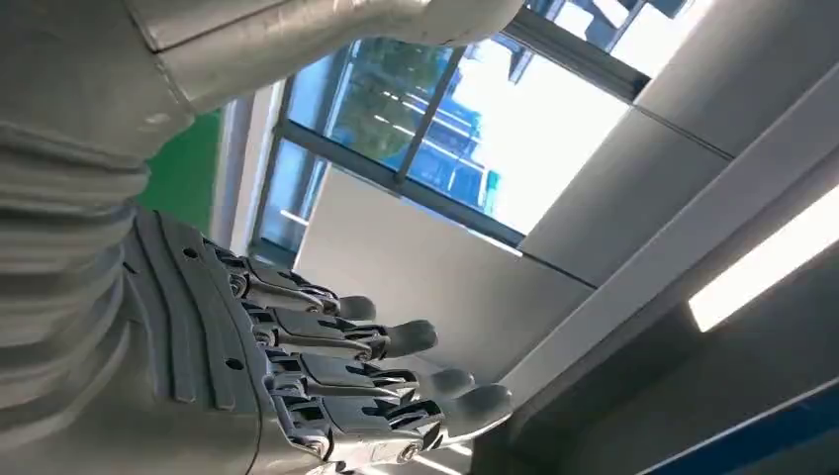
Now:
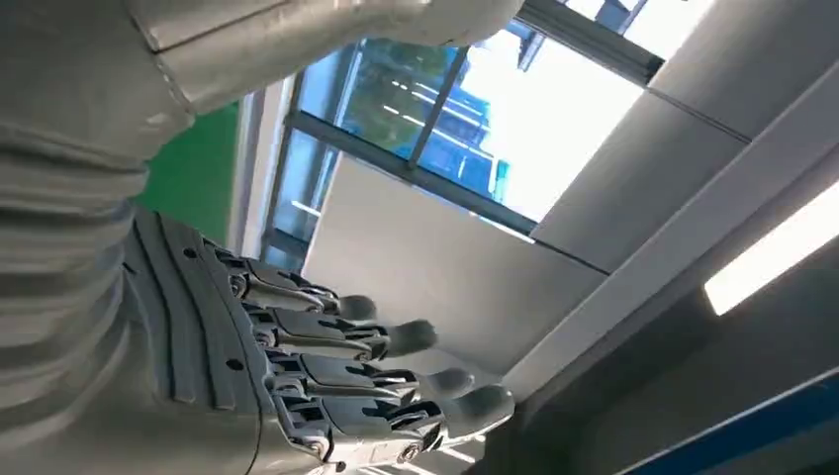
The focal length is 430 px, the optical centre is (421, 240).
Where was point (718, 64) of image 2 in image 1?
[702, 84]
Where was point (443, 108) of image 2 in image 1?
[433, 119]
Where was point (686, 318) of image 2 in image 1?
[671, 333]
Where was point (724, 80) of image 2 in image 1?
[708, 99]
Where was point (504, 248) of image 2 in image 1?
[492, 261]
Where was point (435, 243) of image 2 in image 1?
[423, 255]
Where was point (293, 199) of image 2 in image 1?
[281, 208]
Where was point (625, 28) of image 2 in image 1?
[612, 45]
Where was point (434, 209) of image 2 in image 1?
[423, 221]
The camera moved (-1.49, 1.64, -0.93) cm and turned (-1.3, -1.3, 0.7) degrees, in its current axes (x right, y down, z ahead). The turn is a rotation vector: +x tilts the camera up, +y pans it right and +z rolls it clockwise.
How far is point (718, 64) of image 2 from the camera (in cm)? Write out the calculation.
Match in image 1: (702, 84)
Lens distortion: small
With the camera's turn undone = (702, 84) rotated by (1.3, 1.3, -0.7) degrees = (717, 67)
Shift in y = 67 - 64 = 3 px, too small to triangulate
Depth by eye ≈ 221.7 cm
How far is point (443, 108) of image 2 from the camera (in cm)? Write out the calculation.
Match in image 1: (433, 119)
Lens distortion: small
With the camera's turn undone = (433, 119) rotated by (1.3, 1.3, -0.7) degrees = (441, 108)
Shift in x = 441 - 443 = -2 px, too small to triangulate
Depth by eye ≈ 288.5 cm
